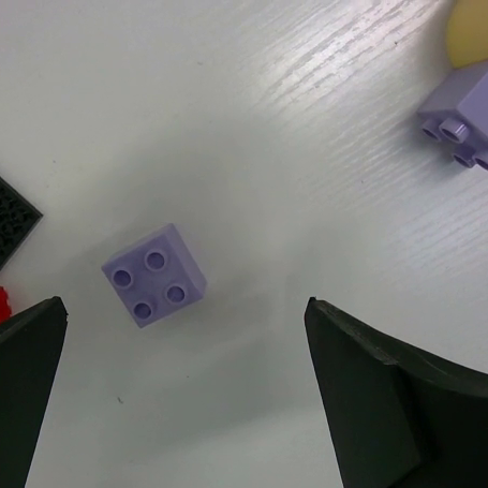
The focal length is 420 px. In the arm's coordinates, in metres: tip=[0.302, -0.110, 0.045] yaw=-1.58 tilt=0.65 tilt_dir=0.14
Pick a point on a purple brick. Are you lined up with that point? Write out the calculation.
Purple brick: pixel (157, 278)
Going straight down, the gripper lands at: (191, 291)
Gap right in the picture: about -0.014 m
Gap up in the picture: about 0.006 m
Picture right, in the arm's axes = (cos(yaw), sin(yaw)) = (cos(-1.58), sin(-1.58)) = (-0.009, -1.000)
Picture up, in the arm's axes = (-sin(yaw), cos(yaw)) = (1.000, -0.009)
Move = gap right * picture right + gap up * picture up = -0.014 * (-0.009, -1.000) + 0.006 * (1.000, -0.009) = (0.006, 0.014) m
New position = tip + move = (0.302, -0.110) + (0.006, 0.014) = (0.308, -0.096) m
Distance to move = sqrt(0.006^2 + 0.014^2) = 0.015 m
Lined up (within 0.02 m)? 0.015 < 0.02, so yes
